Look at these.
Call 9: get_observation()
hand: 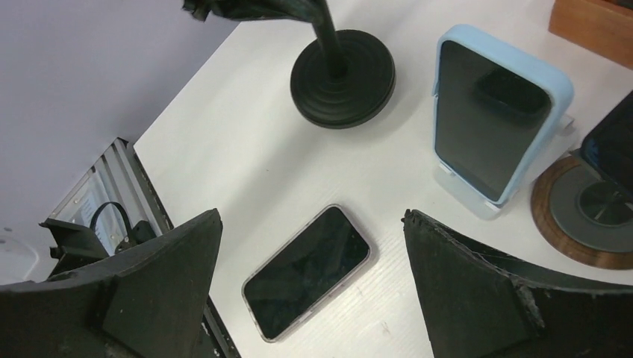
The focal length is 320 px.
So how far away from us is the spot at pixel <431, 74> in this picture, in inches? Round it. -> 14 in
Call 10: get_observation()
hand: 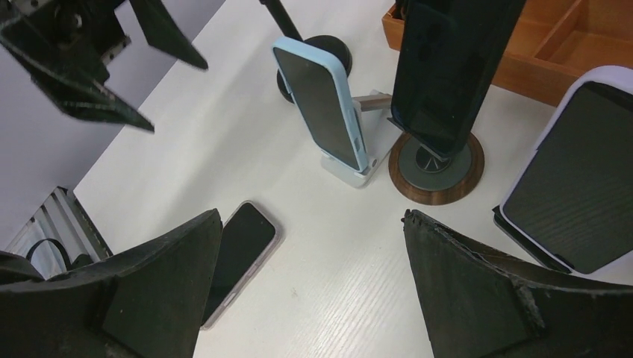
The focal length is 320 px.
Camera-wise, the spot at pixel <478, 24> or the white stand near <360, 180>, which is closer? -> the spot at pixel <478, 24>
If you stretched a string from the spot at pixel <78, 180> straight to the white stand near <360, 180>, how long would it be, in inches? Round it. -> 24 in
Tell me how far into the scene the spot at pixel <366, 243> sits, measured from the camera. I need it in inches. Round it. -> 13 in
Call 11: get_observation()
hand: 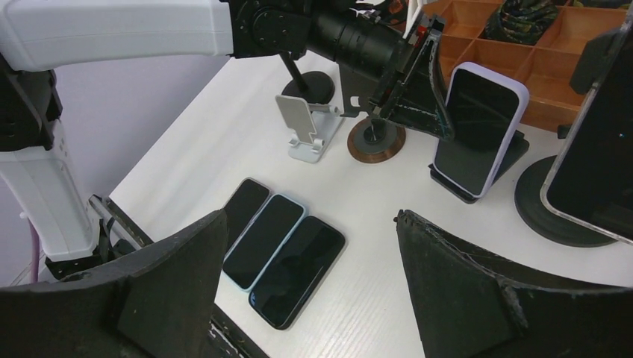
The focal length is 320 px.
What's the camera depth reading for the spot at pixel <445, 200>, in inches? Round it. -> 17 in
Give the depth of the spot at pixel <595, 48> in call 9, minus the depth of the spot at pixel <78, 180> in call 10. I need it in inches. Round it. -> -15 in
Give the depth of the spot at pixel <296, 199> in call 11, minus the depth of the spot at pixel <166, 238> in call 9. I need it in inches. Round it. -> 16 in
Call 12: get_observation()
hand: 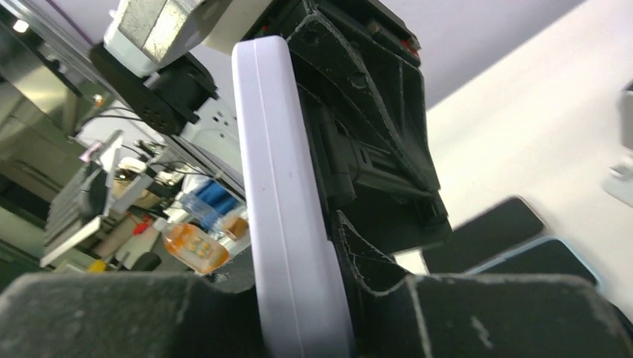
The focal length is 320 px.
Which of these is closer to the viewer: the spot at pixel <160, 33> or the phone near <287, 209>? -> the phone near <287, 209>
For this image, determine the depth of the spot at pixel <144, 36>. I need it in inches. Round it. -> 5 in
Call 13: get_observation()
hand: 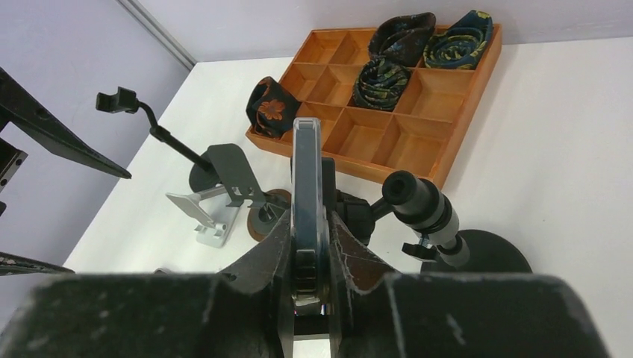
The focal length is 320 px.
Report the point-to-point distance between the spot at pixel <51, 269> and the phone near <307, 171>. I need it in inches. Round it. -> 10 in
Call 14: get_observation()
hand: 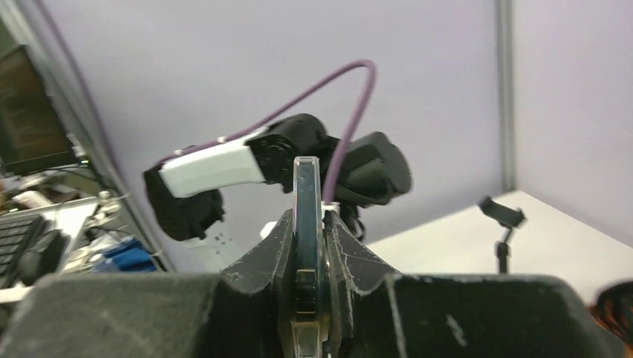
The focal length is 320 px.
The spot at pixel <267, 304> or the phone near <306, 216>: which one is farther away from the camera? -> the phone near <306, 216>
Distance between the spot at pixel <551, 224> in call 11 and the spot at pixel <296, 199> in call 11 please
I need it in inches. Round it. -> 13 in
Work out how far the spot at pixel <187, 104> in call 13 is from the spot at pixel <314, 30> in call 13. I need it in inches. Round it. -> 15 in
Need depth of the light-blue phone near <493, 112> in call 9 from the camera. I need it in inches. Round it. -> 7 in
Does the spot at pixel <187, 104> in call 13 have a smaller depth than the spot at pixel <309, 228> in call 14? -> no
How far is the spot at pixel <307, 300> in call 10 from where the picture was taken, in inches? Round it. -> 13 in
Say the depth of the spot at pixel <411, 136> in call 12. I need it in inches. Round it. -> 8 in
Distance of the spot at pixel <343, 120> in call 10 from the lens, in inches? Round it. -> 11 in
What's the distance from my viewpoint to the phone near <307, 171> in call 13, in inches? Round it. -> 5 in
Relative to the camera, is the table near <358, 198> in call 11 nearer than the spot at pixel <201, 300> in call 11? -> no
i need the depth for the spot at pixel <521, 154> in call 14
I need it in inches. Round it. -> 35 in
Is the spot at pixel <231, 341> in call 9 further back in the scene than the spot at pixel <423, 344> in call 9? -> yes
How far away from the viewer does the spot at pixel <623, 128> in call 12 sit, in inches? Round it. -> 13 in
